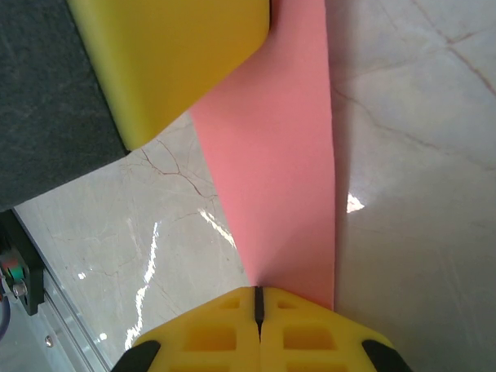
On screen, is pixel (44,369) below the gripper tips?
yes
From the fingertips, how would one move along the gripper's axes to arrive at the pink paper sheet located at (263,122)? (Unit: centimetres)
0.1 cm to the right / 5.1 cm up / 1.0 cm forward
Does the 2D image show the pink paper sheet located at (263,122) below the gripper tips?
no
